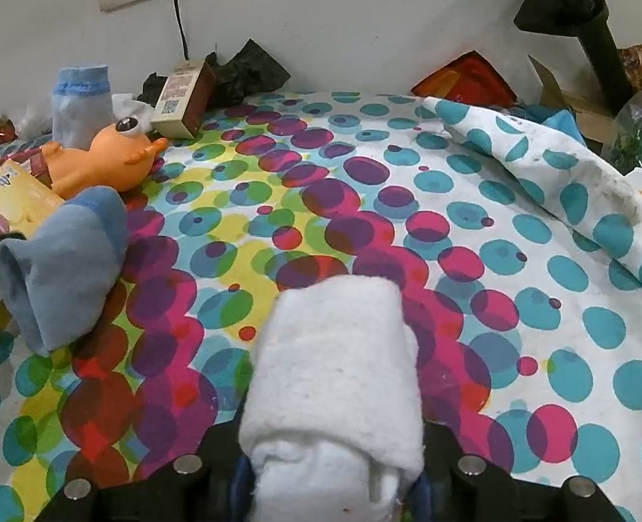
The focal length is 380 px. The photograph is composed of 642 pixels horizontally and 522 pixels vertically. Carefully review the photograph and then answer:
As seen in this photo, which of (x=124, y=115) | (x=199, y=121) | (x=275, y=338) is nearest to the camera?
(x=275, y=338)

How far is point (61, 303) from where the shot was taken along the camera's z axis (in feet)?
0.422

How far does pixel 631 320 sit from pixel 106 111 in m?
0.334

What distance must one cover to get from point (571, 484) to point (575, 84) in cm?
36.1

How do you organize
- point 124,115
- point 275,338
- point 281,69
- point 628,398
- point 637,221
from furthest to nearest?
1. point 281,69
2. point 124,115
3. point 637,221
4. point 628,398
5. point 275,338

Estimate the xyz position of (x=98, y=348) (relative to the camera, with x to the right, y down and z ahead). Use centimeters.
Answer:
(-9.9, 3.7, 14.4)

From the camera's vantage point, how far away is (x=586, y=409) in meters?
0.113

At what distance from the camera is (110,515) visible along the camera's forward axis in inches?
2.33

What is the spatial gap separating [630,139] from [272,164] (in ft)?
0.898

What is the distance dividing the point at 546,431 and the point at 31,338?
0.703 feet

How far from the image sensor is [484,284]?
16.1 cm

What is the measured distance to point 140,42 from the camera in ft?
0.998

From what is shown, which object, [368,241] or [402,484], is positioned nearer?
[402,484]

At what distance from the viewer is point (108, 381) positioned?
0.133m

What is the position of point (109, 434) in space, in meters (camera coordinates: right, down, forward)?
(-0.081, 0.064, 0.117)

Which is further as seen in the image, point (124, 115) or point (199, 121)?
point (199, 121)

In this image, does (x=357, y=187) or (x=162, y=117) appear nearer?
(x=357, y=187)

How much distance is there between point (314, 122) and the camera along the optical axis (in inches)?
11.04

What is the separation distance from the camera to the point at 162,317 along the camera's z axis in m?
0.156

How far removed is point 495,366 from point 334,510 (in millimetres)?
96

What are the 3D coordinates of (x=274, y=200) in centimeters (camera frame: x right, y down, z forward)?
(-2.6, -3.4, 21.0)

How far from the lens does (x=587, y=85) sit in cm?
27.0

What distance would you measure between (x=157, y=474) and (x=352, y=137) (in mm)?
240
